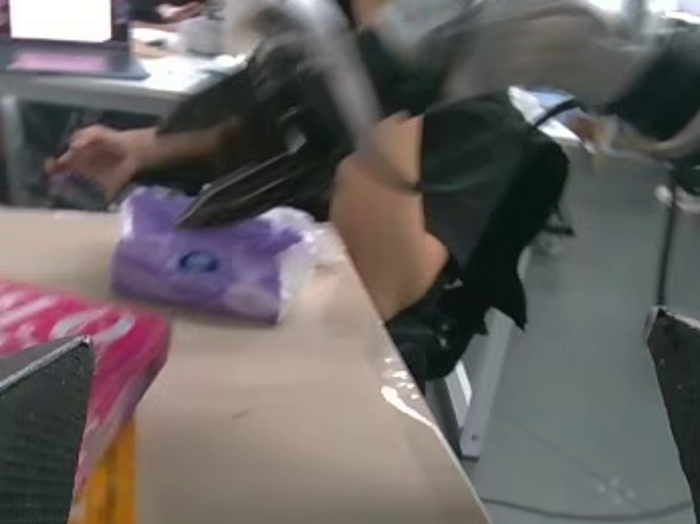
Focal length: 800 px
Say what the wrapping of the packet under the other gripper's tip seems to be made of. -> It seems to be made of thin, flexible plastic.
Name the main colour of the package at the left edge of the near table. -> Bright pink
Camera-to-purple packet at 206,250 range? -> ~21 in
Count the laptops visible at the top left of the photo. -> One laptop
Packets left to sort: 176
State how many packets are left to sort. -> 176 packets
